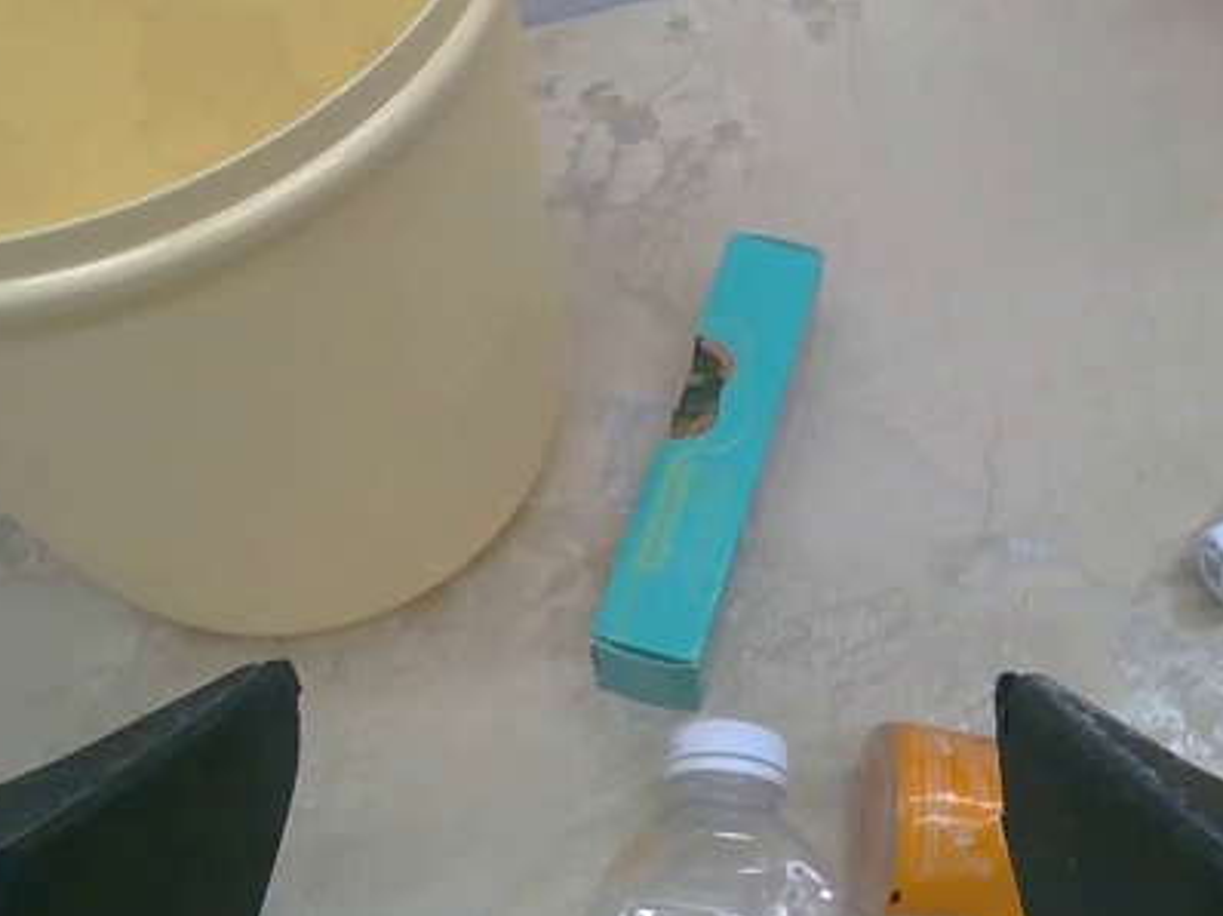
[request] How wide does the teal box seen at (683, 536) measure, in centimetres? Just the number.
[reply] 3.7
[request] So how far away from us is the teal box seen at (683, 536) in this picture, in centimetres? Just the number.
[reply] 42.5
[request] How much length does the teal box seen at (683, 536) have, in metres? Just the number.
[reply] 0.192
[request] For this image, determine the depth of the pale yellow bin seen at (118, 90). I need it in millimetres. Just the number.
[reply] 457
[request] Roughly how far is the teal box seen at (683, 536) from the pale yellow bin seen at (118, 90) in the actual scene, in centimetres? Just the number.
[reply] 27.9
